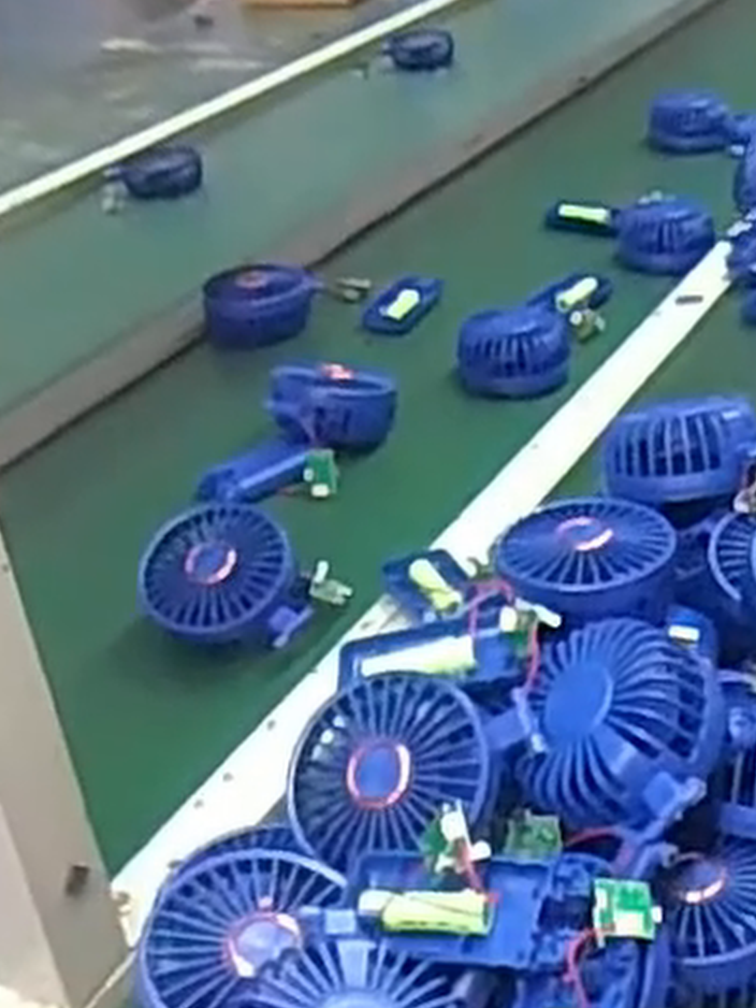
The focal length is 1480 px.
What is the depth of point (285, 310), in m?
1.199
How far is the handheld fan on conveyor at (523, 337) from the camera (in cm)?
117.9
